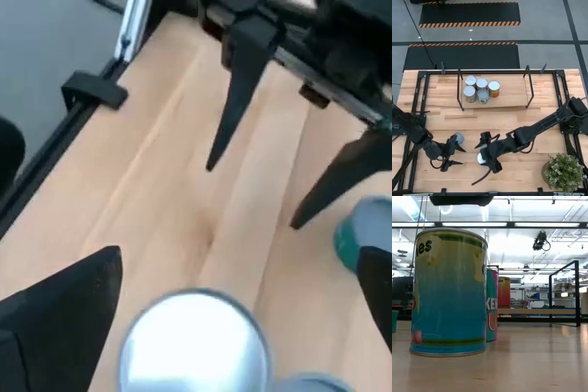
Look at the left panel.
Question: Does the white-topped can at (x=193, y=340) appear on the left or right relative to the tool tip?
Answer: left

Question: how far till the fingertips are even with the white-topped can at (x=193, y=340)
Answer: ~2.6 cm

